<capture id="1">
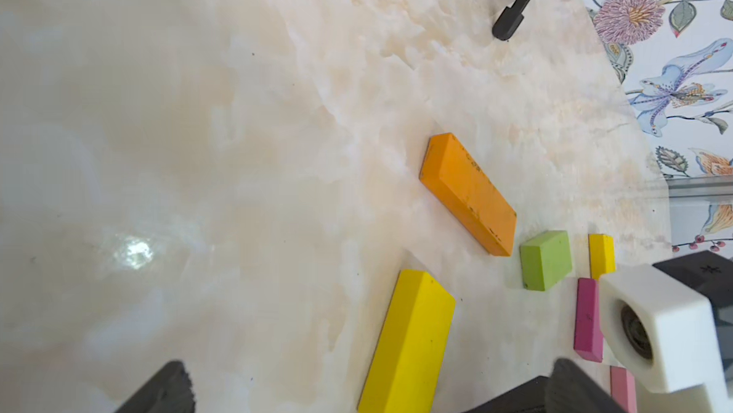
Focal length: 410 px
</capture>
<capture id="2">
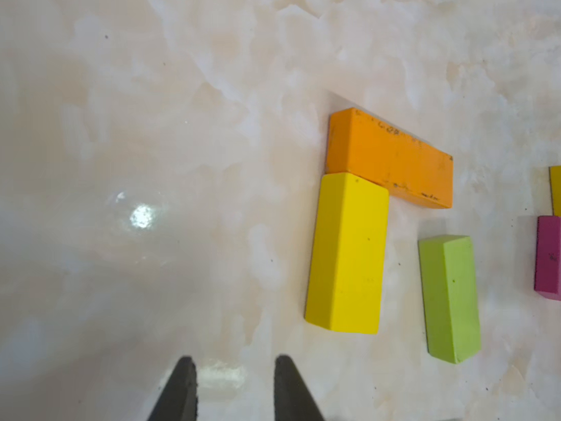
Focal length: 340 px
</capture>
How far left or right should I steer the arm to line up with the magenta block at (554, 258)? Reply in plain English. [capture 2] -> The off-center distance of the magenta block at (554, 258) from the gripper centerline is 25.3 cm right.
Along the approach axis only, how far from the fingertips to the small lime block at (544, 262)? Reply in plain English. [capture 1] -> The forward offset of the small lime block at (544, 262) from the gripper's fingertips along the tool axis is 16.5 cm.
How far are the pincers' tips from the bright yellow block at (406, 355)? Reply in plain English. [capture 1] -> Measured at the fingertips, my distance to the bright yellow block at (406, 355) is 8.7 cm.
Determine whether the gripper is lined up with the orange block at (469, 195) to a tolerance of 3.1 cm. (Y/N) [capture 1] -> N
